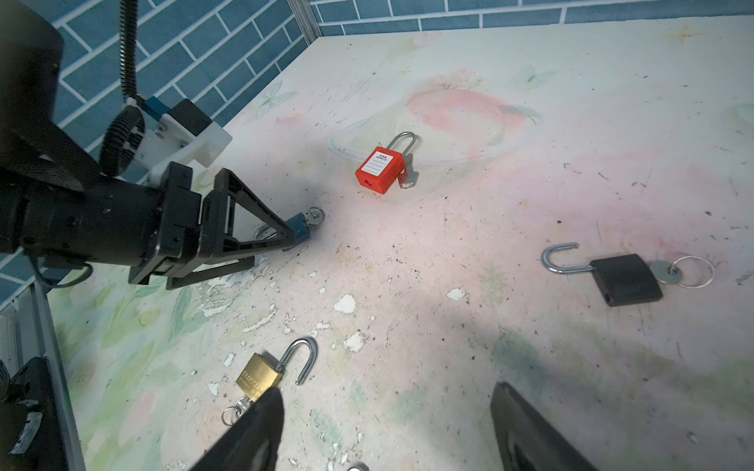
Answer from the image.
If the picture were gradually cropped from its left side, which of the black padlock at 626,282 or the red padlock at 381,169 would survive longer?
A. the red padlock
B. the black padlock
B
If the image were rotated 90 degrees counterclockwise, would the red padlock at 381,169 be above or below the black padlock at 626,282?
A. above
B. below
B
